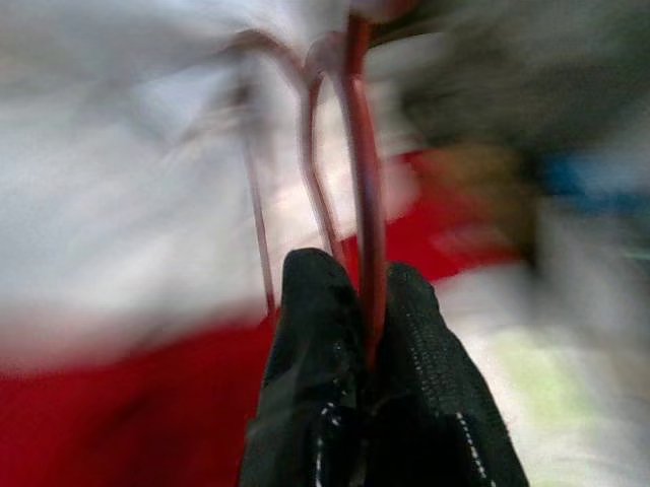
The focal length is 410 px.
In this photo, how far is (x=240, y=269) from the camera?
250 millimetres

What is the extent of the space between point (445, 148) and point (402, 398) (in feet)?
2.886

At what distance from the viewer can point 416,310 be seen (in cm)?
6.9

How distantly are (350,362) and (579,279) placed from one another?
3.243 ft

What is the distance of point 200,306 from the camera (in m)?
0.221

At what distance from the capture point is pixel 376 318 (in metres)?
0.068

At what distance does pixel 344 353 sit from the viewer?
6.1 centimetres

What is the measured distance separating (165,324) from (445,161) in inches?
28.98

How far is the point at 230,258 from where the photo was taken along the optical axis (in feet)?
0.820

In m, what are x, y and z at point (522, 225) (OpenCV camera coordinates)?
(0.431, -0.036, 0.883)

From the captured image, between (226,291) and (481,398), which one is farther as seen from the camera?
(226,291)

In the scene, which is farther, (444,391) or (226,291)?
(226,291)

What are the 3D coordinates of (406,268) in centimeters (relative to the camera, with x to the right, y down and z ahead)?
(1.7, 0.5, 8.3)

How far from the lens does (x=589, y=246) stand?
1015 millimetres

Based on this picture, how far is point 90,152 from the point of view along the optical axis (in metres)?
0.225

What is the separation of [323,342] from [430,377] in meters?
0.016

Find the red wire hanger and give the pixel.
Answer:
[361, 183]

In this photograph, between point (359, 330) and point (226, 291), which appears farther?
point (226, 291)
